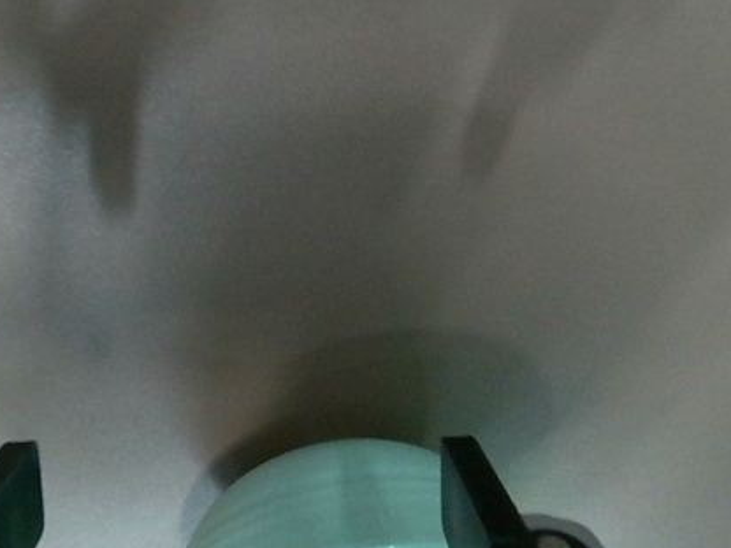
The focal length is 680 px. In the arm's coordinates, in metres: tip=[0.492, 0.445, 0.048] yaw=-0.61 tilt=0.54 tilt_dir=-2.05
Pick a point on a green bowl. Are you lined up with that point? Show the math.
Green bowl: pixel (329, 531)
Where the gripper would land: (237, 303)
Error right in the picture ≈ 0.023 m
Error up in the picture ≈ -0.043 m
Picture right, in the arm's axes = (cos(yaw), sin(yaw)) = (cos(-0.61), sin(-0.61)) = (0.820, -0.573)
Picture up, in the arm's axes = (-sin(yaw), cos(yaw)) = (0.573, 0.820)
Move = error right * picture right + error up * picture up = 0.023 * (0.820, -0.573) + (-0.043) * (0.573, 0.820) = (-0.006, -0.048) m
New position = tip + move = (0.492, 0.445) + (-0.006, -0.048) = (0.486, 0.397) m
Distance to move = sqrt((-0.006)^2 + (-0.048)^2) = 0.048 m
Lined up (within 0.02 m)? 0.048 >= 0.02, so no
